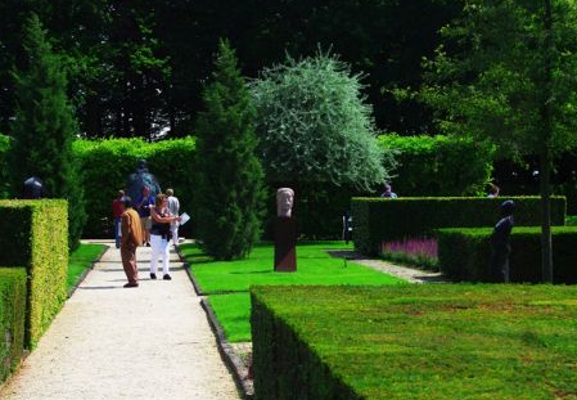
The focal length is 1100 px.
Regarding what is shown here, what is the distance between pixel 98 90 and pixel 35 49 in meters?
21.0

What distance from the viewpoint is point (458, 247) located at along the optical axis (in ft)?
68.2

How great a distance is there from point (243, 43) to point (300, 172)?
15.6 metres

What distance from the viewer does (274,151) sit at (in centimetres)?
3442

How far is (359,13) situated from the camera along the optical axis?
46255 millimetres

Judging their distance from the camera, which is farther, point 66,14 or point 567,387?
point 66,14

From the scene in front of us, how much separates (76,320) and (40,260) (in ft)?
7.00

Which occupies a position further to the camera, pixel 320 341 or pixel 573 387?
pixel 320 341

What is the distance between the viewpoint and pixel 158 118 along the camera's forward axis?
5770 centimetres

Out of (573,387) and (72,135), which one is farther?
(72,135)

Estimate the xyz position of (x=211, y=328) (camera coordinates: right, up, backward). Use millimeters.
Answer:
(-1002, -1670, -14323)

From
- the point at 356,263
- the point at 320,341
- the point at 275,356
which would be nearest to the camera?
the point at 320,341

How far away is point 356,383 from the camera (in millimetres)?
4273

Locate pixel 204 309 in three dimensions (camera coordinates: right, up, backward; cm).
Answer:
(-124, -163, -1641)

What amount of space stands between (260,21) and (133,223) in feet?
103

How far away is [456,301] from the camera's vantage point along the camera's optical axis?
7.40 m

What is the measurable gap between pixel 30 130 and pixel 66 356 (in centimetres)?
1693

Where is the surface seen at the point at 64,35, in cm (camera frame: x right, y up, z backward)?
(-903, 664, -4499)

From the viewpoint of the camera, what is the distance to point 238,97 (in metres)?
27.5

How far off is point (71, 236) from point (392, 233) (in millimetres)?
8263

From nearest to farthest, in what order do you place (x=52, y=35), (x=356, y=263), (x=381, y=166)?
1. (x=356, y=263)
2. (x=381, y=166)
3. (x=52, y=35)

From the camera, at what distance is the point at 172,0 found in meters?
50.8

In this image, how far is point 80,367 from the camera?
38.2 feet
